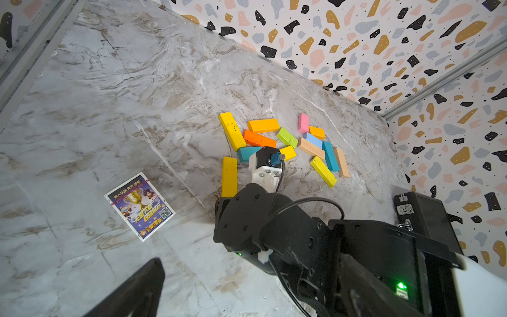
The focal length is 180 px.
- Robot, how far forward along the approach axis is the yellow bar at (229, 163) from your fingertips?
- It's 27.8 centimetres.
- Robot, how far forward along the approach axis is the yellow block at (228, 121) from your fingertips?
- It's 35.3 centimetres.
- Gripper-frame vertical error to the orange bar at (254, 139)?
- It's 5.6 centimetres down in the gripper's frame.
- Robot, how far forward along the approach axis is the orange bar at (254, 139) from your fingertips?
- It's 35.2 centimetres.
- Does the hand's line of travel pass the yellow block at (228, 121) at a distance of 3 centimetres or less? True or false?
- False
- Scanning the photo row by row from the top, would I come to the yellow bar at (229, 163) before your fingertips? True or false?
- True.
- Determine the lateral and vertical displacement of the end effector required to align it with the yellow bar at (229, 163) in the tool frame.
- It's 4.4 centimetres to the left and 8.1 centimetres down.
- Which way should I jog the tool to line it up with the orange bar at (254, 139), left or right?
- The answer is right.
